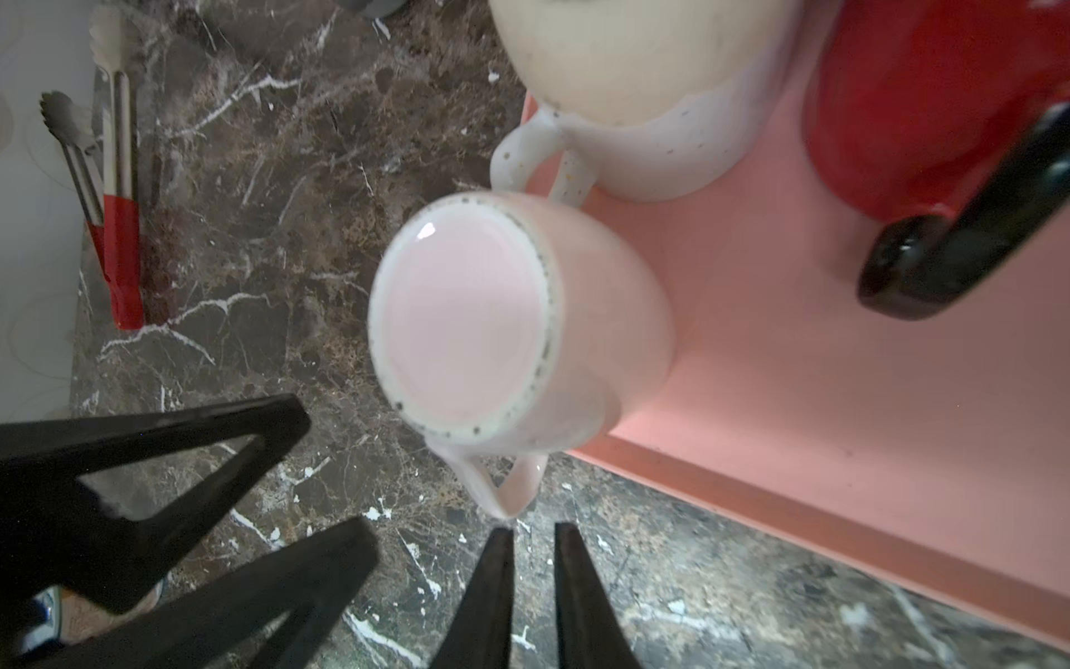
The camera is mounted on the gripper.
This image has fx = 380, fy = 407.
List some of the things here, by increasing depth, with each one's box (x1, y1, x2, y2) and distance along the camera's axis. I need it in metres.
1. white mug: [368, 192, 674, 518]; 0.077 m
2. white mug: [490, 0, 801, 206]; 0.101 m
3. pink tray: [573, 2, 1070, 649]; 0.126 m
4. red tongs: [90, 6, 144, 329]; 0.356 m

